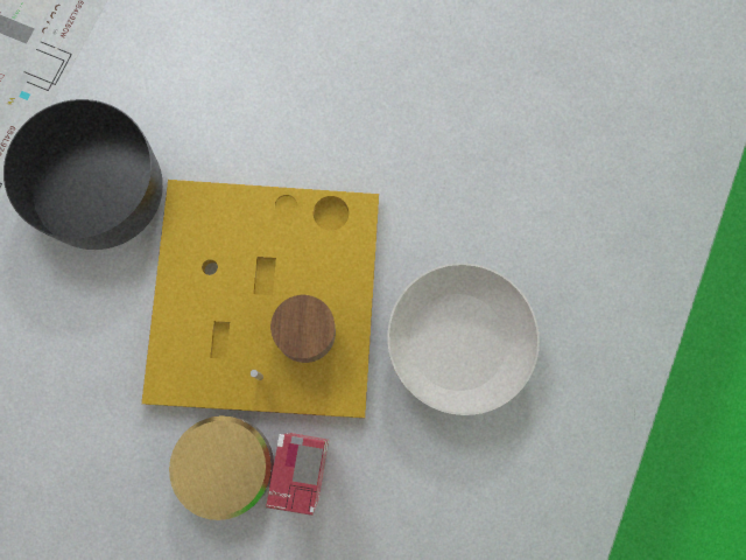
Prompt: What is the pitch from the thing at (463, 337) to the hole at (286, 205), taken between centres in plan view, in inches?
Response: 8

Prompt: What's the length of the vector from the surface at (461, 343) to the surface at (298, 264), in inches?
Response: 6

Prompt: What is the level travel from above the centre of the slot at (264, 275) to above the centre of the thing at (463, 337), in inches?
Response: 7

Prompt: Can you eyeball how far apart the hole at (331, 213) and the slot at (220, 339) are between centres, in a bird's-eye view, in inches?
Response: 6

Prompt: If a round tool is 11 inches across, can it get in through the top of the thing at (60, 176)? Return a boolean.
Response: False

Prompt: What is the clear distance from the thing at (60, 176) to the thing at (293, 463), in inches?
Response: 9

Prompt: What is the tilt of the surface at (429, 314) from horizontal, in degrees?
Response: 0

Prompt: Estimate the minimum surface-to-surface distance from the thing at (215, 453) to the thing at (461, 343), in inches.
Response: 5

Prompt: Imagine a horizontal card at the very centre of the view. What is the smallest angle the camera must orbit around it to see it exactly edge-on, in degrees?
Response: 79

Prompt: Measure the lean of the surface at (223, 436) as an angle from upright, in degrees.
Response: 90

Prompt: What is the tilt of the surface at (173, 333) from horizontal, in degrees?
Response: 0

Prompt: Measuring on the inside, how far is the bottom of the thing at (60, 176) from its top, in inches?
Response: 2

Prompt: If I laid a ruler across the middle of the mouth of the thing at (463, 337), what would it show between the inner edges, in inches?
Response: 5

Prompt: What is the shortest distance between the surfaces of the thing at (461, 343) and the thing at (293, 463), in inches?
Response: 3

